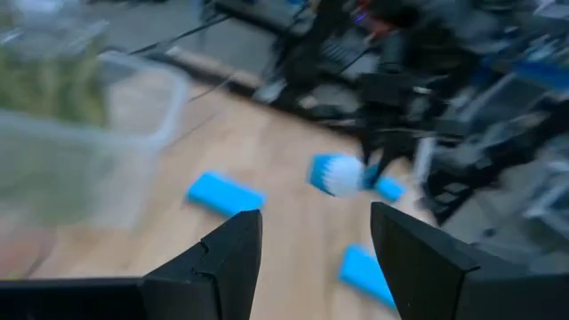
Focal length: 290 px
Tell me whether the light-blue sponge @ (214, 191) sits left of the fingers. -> yes
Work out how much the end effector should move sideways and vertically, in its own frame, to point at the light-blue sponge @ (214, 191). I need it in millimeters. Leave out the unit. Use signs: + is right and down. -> (-118, 130)
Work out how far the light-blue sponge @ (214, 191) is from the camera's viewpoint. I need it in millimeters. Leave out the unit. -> 427
